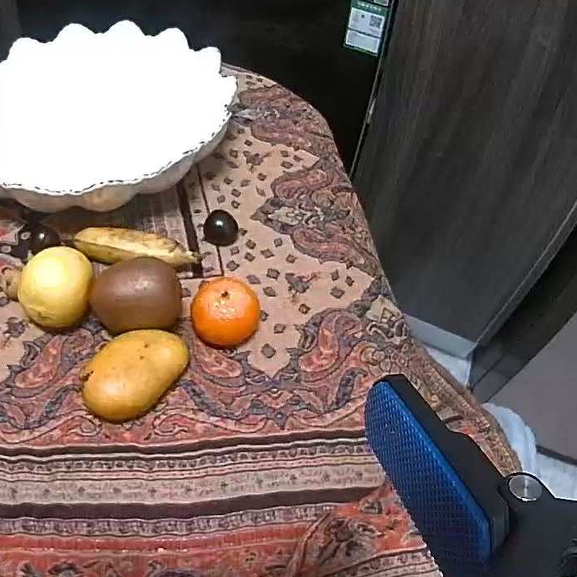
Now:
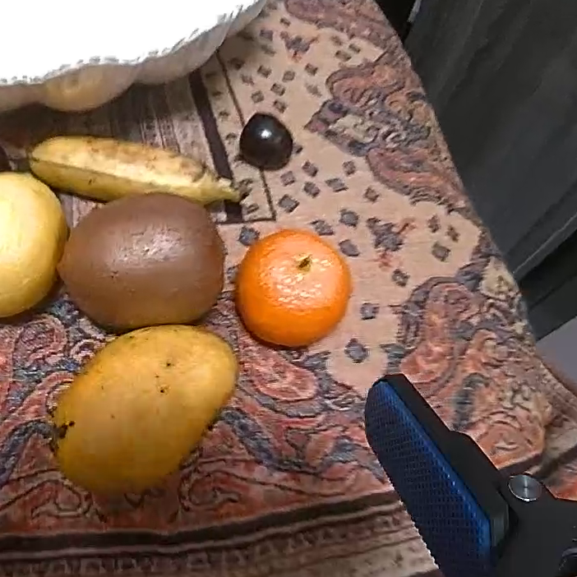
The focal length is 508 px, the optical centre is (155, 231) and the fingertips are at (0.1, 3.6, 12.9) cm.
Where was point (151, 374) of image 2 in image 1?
[135, 352]
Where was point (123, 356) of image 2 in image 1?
[120, 342]
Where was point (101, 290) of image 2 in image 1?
[110, 308]
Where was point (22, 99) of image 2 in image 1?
[69, 203]
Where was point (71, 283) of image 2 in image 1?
[96, 307]
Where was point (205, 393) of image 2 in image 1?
[166, 363]
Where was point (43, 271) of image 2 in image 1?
[81, 300]
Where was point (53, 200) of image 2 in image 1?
[87, 263]
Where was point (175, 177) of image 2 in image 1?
[159, 249]
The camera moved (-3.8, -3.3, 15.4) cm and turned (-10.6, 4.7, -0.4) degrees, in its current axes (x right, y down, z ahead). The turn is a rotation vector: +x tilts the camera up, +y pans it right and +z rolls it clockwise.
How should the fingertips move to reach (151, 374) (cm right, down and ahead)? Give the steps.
In image 1: (135, 352)
Lens distortion: small
Without the rotation = (135, 352) rotated by (10.6, -4.7, 0.4) degrees = (93, 256)
Shift in y = 256 − 374 = -118 px
Pixels from centre = 256 − 231 = 25 px
Depth = (focal length × move down − pixels from centre × move ahead) / shift = (508 × (-3.3) − 25 × 15.4) / (-118) = (-1676.4 − 385) / (-118) = -2061.4 / (-118) = 17.5 cm
Right of the camera ≈ -0.1 cm
Down from the camera ≈ 5.1 cm
From the fingertips = (right, down, depth) − fingertips = (-0.1, 5.1, 17.5) − (0.1, 3.6, 12.9) = (-0.2, 1.5, 4.6) cm
Would the fingertips close on that exact spot? no
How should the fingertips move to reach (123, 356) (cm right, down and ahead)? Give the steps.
In image 1: (120, 342)
Lens distortion: small
Without the rotation = (120, 342) rotated by (10.6, -4.7, 0.4) degrees = (79, 246)
Shift in y = 246 − 356 = -110 px
Pixels from centre = 246 − 231 = 15 px
Depth = (focal length × move down − pixels from centre × move ahead) / shift = (508 × (-3.3) − 15 × 15.4) / (-110) = (-1676.4 − 231) / (-110) = -1907.4 / (-110) = 17.3 cm
Right of the camera = (x − centre x) × depth / focal length = (123 − 155) × 17.3 / 508 = -1.1 cm
Down from the camera = (y − centre y) × depth / focal length = (356 − 231) × 17.3 / 508 = 4.3 cm
From the fingertips = (right, down, depth) − fingertips = (-1.1, 4.3, 17.3) − (0.1, 3.6, 12.9) = (-1.2, 0.7, 4.4) cm
Would the fingertips close on that exact spot? no
